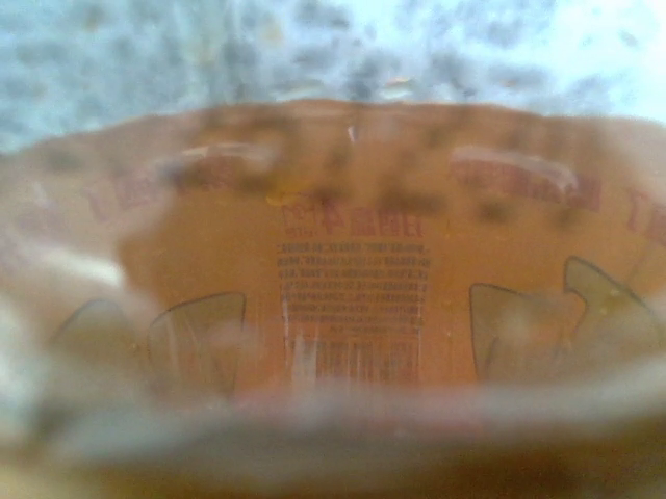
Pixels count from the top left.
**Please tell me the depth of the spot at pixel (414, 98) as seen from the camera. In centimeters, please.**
35 cm

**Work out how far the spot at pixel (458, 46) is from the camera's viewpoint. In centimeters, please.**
30 cm

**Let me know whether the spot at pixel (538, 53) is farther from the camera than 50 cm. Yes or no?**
no

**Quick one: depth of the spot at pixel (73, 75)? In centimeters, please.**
27 cm

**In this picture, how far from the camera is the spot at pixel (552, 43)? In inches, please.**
11 in

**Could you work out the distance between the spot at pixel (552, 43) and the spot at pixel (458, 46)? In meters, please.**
0.06 m

